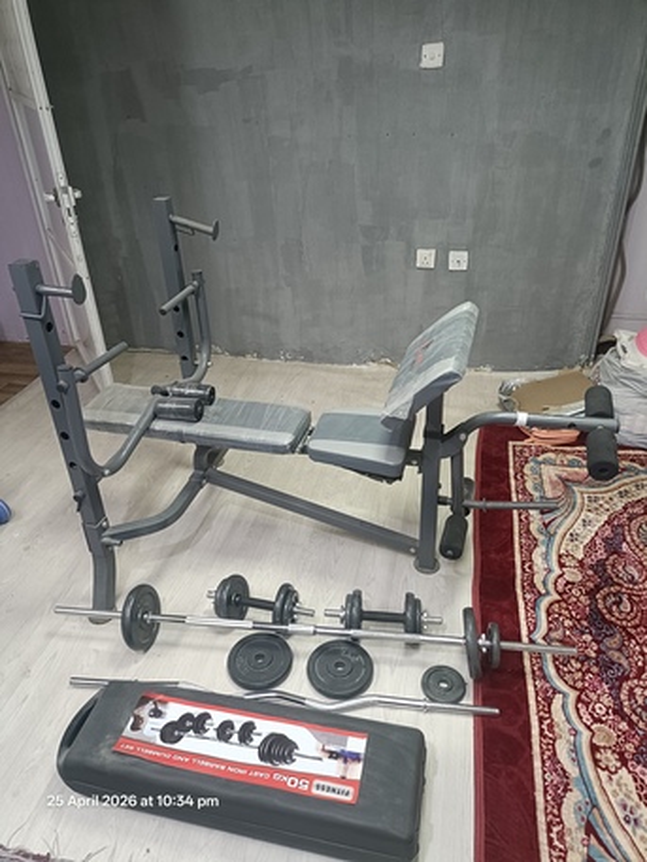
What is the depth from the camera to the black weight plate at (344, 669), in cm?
174.2
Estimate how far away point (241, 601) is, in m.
1.82
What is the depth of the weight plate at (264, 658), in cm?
177.3
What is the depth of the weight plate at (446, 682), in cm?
169.1
